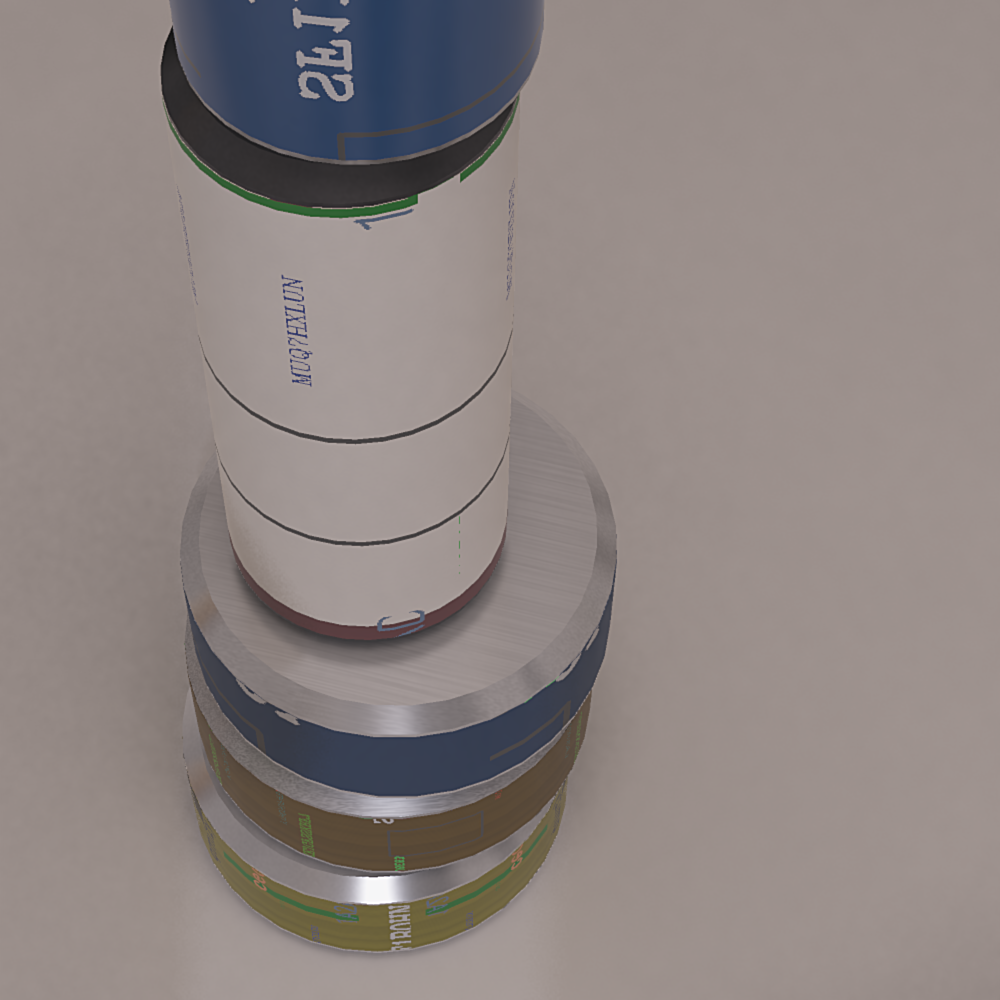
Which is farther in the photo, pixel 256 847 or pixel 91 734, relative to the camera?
pixel 91 734

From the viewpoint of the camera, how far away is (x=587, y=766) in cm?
55.1

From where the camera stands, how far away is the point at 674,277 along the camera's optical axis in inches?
24.77

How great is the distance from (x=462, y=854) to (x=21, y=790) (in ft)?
0.377

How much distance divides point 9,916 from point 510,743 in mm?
139

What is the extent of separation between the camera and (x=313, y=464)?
0.395 metres

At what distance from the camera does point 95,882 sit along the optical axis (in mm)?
534

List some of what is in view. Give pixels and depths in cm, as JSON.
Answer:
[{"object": "can", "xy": [354, 365], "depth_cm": 37.0}]

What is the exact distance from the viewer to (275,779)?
474mm

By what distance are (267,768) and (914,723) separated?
0.166 metres

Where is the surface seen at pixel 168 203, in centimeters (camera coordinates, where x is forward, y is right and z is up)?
(64.0, -8.9, 7.9)

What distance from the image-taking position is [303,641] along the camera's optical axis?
448mm

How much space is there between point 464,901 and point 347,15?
25.2 cm

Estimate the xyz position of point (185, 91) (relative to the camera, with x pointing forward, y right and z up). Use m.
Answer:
(0.344, -0.045, 0.059)

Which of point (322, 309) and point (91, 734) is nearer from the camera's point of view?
point (322, 309)

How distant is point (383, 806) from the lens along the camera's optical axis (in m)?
0.471

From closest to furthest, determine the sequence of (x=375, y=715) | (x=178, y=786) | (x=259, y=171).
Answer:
(x=259, y=171) < (x=375, y=715) < (x=178, y=786)

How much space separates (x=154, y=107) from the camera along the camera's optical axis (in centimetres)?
65.9
